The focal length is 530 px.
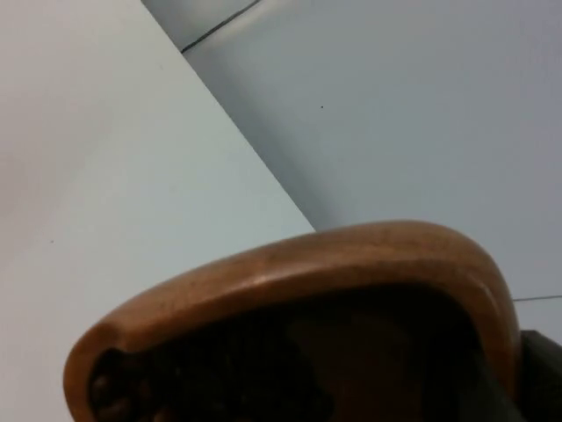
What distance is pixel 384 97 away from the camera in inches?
18.95

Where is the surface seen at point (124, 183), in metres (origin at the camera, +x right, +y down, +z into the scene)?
(-0.127, -0.035, 0.436)

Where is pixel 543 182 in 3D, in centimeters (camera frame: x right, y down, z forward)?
(23.2, -3.9, 47.5)

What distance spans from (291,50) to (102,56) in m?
0.17

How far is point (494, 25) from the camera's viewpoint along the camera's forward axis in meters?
0.41

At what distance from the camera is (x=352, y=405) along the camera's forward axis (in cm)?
14.3

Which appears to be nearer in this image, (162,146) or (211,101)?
(162,146)

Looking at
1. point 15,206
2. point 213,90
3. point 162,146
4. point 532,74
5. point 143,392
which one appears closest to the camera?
point 143,392

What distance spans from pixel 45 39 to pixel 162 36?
11.5cm

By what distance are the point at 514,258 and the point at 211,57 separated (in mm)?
366

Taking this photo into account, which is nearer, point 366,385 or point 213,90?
point 366,385

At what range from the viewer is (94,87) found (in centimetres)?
43.5

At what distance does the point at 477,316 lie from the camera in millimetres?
105

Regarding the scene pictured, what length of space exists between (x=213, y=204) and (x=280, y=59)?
14.9 cm

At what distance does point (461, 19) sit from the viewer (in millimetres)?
413

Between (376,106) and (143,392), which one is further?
(376,106)

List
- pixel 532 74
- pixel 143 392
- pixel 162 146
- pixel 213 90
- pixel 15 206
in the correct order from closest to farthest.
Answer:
pixel 143 392
pixel 15 206
pixel 532 74
pixel 162 146
pixel 213 90

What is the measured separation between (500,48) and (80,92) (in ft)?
1.08

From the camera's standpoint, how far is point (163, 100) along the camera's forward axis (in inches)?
18.99

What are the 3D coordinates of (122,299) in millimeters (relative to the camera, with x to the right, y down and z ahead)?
(-121, 56, 415)

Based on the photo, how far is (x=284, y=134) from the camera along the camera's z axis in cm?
56.7

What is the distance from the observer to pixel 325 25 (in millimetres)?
458

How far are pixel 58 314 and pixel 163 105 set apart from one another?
20.6 cm
